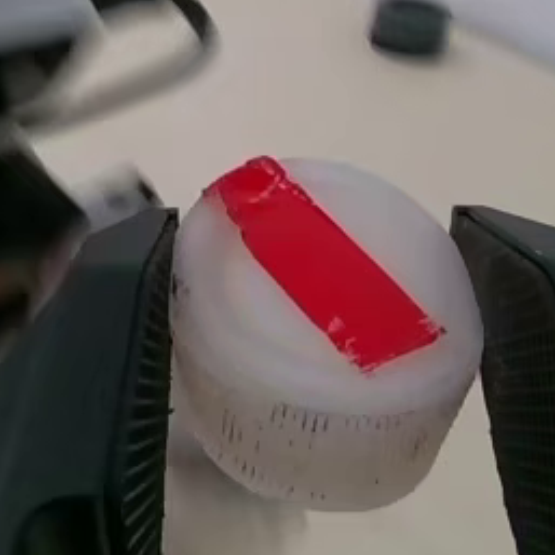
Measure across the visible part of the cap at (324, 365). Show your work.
True span ~ 3.8 cm
Endpoints: (316, 508), (337, 163)
Span in the image = sqrt((337 - 316)**2 + (508 - 163)**2) = 346 px
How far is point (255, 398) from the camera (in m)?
0.082
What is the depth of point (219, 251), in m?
0.091
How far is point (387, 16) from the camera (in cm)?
69.1
